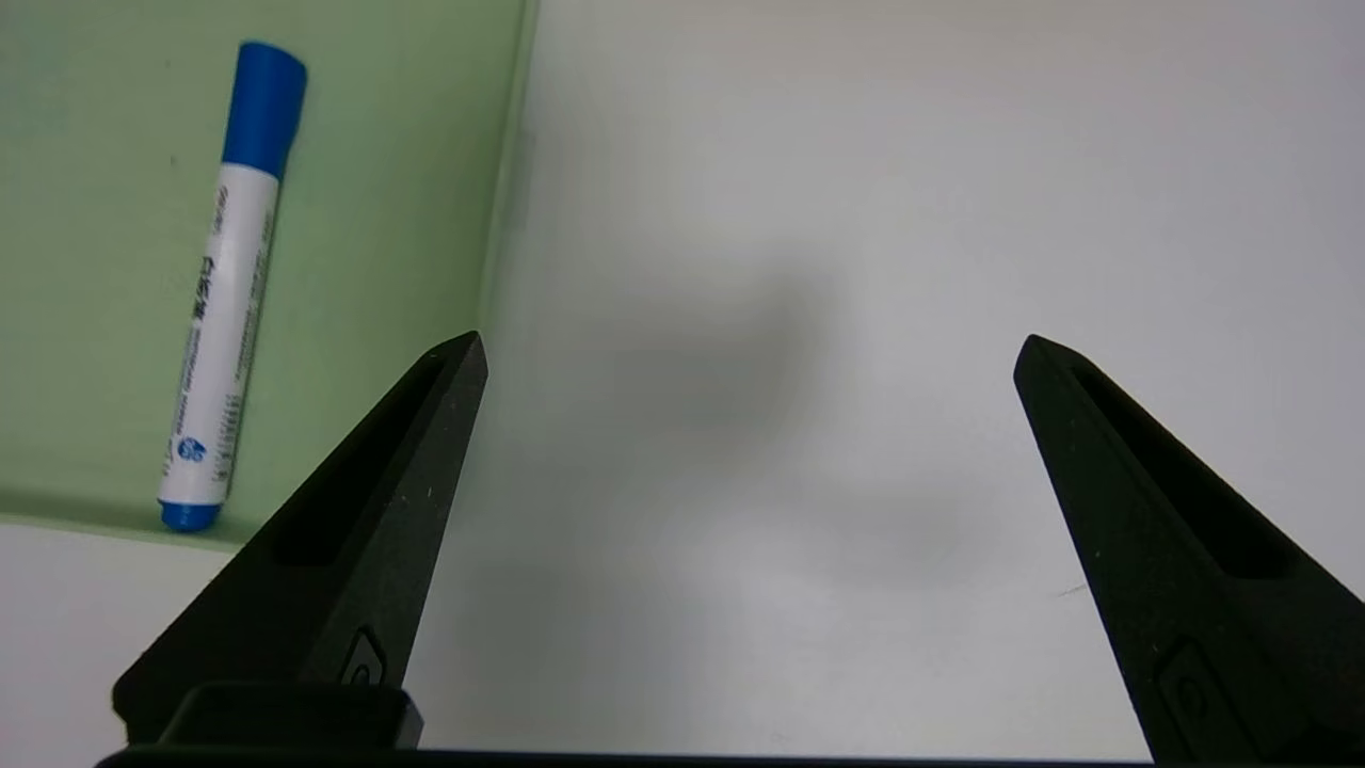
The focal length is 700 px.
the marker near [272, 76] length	0.147 meters
